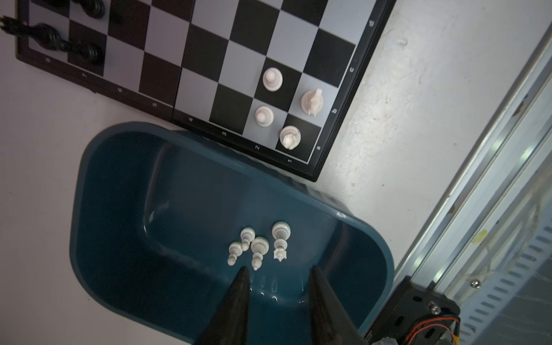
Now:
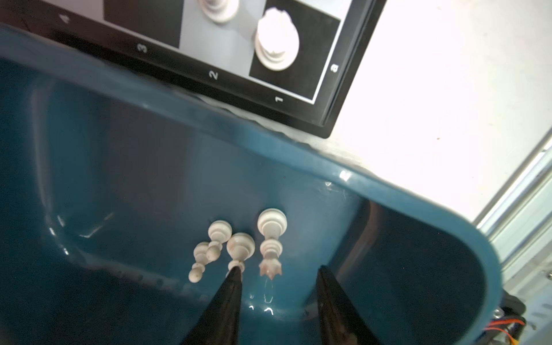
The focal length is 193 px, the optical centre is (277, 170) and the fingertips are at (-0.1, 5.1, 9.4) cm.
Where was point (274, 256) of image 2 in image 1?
[282, 248]
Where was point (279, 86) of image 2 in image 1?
[290, 154]
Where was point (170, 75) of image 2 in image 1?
[235, 146]
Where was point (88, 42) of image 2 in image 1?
[198, 129]
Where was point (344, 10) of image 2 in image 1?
[323, 123]
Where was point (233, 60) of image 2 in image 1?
[268, 141]
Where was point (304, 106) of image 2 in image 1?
[303, 165]
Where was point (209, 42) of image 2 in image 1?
[257, 133]
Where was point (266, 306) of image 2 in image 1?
[273, 294]
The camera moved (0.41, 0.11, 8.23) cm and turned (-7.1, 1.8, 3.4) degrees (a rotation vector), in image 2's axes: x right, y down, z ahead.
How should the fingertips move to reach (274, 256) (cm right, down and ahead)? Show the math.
Match in image 1: (282, 248)
Lens distortion: small, but non-square pixels can throw off triangulation
Depth ≈ 10.4 cm
Right of the camera ≈ -0.1 cm
Down from the camera ≈ 4.3 cm
Offset = (right, down, depth) - fingertips = (-0.1, 4.3, 10.4) - (-0.1, 5.1, 9.4) = (0.0, -0.8, 1.0) cm
Between the fingers? maybe
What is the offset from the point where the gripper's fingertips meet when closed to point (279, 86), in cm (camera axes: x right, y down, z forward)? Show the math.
Match in image 1: (290, 154)
Lens distortion: small, but non-square pixels can throw off triangulation
Depth ≈ 9.0 cm
Right of the camera ≈ 0.1 cm
Down from the camera ≈ -3.7 cm
Offset = (right, down, depth) - fingertips = (0.1, -3.7, 9.0) - (-0.1, 5.1, 9.4) = (0.2, -8.8, -0.4) cm
Between the fingers? no
